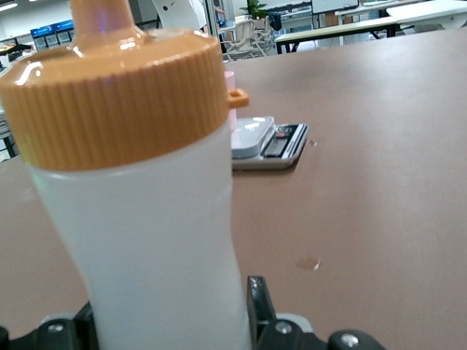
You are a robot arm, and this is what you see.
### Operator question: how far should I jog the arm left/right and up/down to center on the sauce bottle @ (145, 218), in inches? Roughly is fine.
0 inches left; 2 inches up

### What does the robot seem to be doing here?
The gripper seems to be grasping or holding a plastic bottle at a brown table.

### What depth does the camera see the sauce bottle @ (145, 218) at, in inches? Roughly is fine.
about 4 inches

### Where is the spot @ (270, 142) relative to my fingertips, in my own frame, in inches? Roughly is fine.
4 inches right; 2 inches up; 15 inches forward

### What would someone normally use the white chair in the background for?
Sitting on

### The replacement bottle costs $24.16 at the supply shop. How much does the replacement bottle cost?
The replacement bottle costs $24.16.

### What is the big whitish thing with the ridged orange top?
It is a translucent plastic squeeze bottle with an orange screw cap.

